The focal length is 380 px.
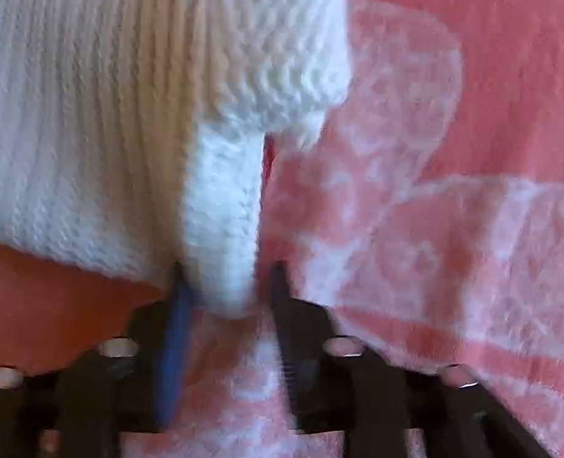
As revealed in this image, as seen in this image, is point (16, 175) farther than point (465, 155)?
No

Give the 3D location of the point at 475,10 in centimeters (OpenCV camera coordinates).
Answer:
(10.6, -10.8, 15.7)

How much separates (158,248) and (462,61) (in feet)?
0.509

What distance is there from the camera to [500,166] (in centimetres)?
14.6

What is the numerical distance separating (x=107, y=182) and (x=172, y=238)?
0.024 meters

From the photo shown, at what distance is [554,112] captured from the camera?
0.147 meters

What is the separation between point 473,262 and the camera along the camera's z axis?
141 mm

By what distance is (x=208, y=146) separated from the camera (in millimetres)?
81

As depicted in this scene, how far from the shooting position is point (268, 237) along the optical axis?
0.470ft

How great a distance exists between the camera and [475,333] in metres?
0.138

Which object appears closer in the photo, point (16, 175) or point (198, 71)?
point (198, 71)

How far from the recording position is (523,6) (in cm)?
15.7

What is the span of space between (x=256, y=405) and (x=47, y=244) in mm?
93

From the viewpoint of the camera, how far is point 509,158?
0.479 ft

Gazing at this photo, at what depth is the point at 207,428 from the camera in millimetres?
132

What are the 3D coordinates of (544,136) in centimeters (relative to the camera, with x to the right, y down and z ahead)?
(12.6, -3.8, 14.6)

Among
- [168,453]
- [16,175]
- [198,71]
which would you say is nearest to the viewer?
[198,71]

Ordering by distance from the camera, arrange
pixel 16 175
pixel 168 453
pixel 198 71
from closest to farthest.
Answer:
pixel 198 71 < pixel 16 175 < pixel 168 453

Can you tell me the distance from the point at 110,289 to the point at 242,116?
100mm

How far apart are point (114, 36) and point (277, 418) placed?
13.4 cm

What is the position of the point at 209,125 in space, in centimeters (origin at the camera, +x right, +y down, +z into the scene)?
(-1.5, -2.2, 7.8)

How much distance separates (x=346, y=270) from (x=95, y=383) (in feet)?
0.323

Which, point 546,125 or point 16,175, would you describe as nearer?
point 16,175
